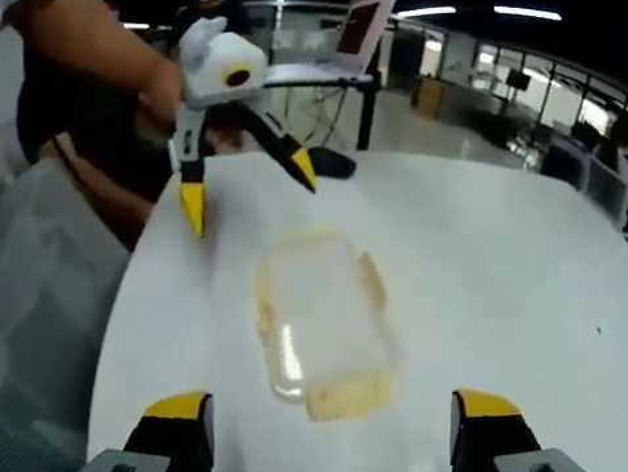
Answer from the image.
| more remote of pixel (x=494, y=53) and pixel (x=217, y=100) | pixel (x=494, y=53) |
| more remote of pixel (x=137, y=249) and pixel (x=440, y=41) | pixel (x=440, y=41) |
| more remote of pixel (x=443, y=171) and pixel (x=224, y=118) | pixel (x=443, y=171) |
| pixel (x=193, y=333) z distance from camera | 217 mm |
